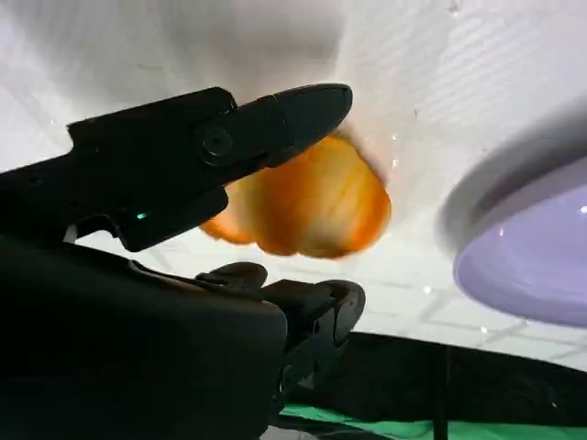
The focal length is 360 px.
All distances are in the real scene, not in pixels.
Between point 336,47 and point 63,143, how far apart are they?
0.168 meters

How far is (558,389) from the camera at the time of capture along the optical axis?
2.272 ft

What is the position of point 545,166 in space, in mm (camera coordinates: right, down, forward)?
(109, -25, 155)

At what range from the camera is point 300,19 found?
11.8 cm

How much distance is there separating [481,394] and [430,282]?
1.818 feet

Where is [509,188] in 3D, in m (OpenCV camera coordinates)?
(0.104, -0.017, 0.172)

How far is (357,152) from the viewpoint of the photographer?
0.161 metres

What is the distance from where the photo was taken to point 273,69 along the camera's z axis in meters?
0.137

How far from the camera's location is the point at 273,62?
135 millimetres

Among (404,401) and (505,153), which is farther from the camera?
(404,401)

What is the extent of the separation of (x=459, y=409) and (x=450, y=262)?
57.9 cm

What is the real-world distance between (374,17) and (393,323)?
0.359m

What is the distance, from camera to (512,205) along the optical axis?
0.486ft

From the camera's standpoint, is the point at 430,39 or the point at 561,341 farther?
the point at 561,341

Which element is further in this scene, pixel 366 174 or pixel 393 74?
pixel 366 174

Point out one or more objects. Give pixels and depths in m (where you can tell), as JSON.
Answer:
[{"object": "bread", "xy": [316, 206]}, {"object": "plate", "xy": [523, 248], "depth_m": 0.215}]

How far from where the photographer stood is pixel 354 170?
0.160 m

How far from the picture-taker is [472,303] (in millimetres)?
314
